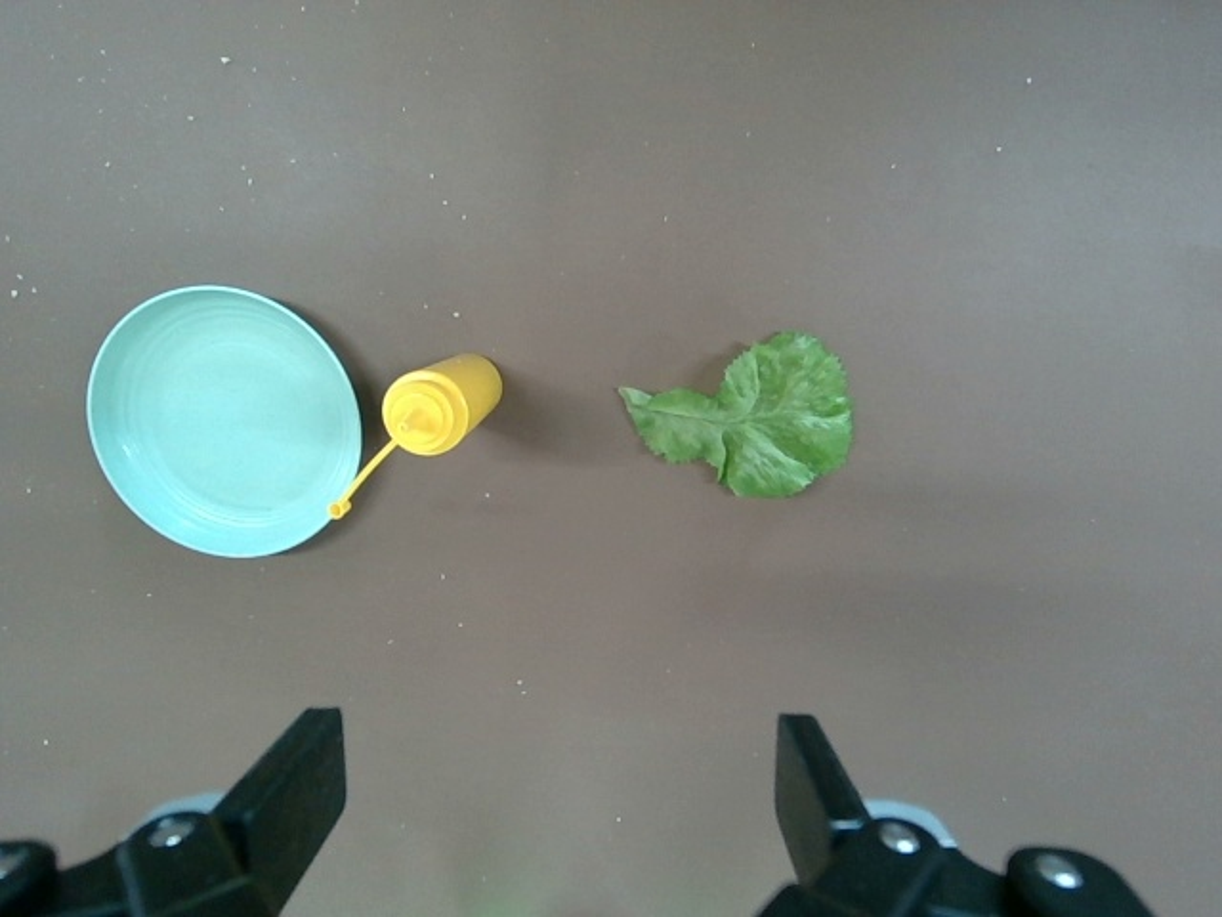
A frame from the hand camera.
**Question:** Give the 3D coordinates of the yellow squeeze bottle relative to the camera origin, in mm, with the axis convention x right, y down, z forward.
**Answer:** (-94, -32, 396)

